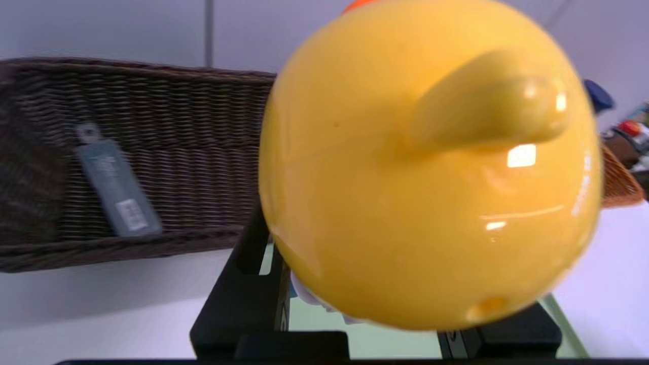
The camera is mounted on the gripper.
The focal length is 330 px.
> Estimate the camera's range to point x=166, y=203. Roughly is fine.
0.35 meters
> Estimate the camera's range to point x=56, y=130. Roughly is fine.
0.33 meters
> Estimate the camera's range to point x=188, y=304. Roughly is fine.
0.31 meters
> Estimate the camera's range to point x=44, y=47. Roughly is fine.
0.30 meters
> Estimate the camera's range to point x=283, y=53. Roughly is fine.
0.36 meters
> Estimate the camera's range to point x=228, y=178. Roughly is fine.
0.39 meters
